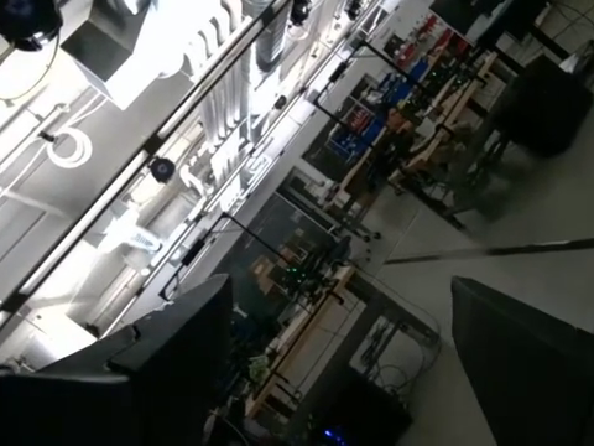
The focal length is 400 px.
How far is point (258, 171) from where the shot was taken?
4895 mm

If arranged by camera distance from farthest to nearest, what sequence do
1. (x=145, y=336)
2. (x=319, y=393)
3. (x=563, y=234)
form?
(x=319, y=393)
(x=563, y=234)
(x=145, y=336)

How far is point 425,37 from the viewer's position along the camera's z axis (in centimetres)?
428.6

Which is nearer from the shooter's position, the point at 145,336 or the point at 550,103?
the point at 145,336

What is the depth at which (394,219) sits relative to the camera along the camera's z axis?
189.46 inches

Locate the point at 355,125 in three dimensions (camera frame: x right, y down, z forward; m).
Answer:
(0.673, -1.109, 4.568)

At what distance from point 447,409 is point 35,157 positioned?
3.64m

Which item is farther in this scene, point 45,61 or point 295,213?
point 295,213

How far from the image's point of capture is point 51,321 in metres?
4.16

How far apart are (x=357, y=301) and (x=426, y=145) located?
1.48 m

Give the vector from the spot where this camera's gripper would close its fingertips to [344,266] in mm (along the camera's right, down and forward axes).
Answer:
(364, 327, 3052)

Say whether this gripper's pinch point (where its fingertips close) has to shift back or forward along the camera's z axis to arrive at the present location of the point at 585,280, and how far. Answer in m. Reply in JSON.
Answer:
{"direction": "forward", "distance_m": 1.891}

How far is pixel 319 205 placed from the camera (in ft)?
15.22

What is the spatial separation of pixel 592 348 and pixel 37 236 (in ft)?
14.45

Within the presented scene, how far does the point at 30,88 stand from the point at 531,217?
139.71 inches

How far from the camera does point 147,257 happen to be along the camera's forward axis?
4.82 metres

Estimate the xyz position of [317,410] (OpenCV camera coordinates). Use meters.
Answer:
(0.142, 1.297, 2.750)

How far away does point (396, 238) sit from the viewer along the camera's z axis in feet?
16.04

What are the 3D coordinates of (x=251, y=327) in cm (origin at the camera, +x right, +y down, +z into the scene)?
(-43.0, 100.0, 384.7)

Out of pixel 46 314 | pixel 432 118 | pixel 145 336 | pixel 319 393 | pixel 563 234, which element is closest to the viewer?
pixel 145 336

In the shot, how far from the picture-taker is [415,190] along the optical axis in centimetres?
383.1

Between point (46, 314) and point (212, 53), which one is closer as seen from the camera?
point (212, 53)

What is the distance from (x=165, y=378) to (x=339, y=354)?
9.870 feet

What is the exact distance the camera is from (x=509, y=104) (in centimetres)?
307.6

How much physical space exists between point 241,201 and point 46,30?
2.80 m

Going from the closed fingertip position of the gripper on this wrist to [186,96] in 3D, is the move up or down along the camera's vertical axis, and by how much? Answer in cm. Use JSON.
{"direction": "up", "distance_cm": 105.3}

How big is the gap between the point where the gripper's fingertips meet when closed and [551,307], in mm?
2454
